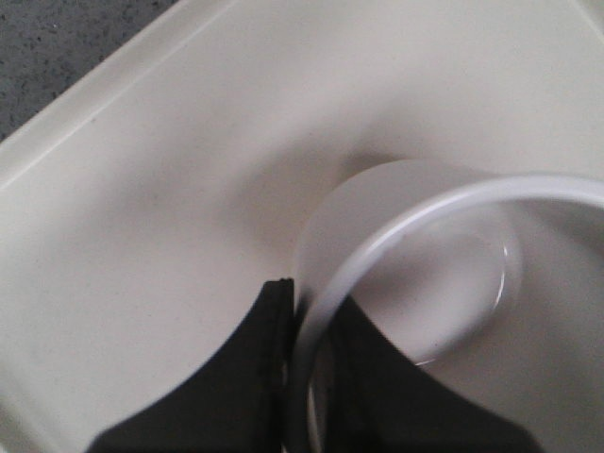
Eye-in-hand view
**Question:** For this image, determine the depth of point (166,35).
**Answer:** 18.8 centimeters

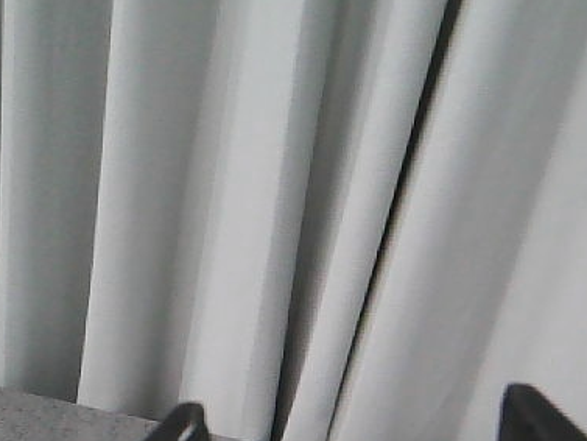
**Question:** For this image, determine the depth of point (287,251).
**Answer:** 65.6 centimeters

